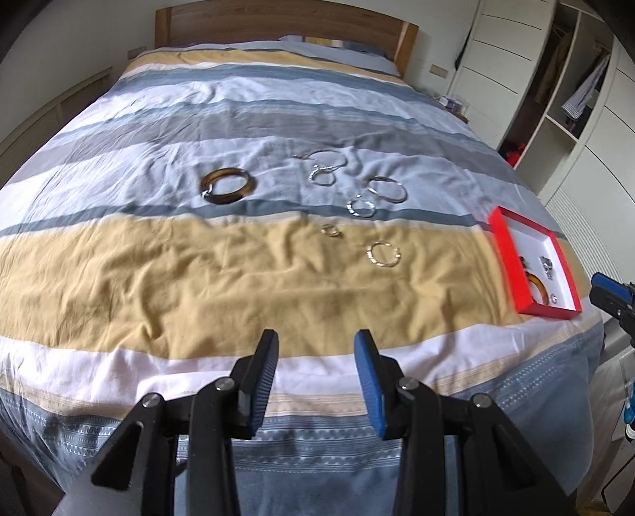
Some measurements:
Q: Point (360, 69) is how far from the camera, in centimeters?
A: About 118.4 cm from the camera.
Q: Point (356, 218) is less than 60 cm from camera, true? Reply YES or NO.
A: YES.
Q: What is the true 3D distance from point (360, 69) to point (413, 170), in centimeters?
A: Straight line: 121.5 cm.
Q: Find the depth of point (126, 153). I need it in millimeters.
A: That's 342 mm.
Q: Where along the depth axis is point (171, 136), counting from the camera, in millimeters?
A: About 397 mm.
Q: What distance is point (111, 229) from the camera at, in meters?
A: I'd estimate 0.232 m.
